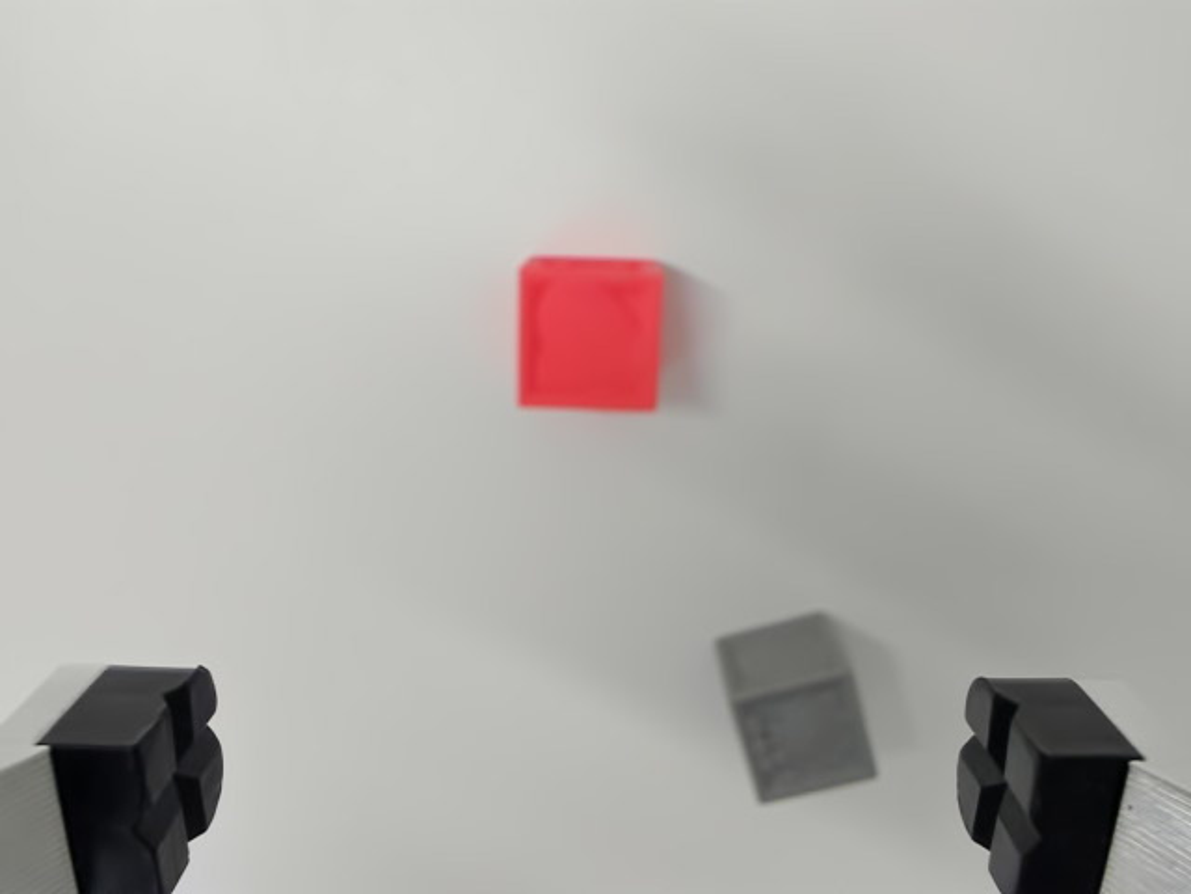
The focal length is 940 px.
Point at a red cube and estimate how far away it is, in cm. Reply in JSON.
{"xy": [588, 308], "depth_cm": 35.5}
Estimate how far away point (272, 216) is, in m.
0.395
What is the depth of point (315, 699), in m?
0.459
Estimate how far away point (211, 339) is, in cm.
41.0
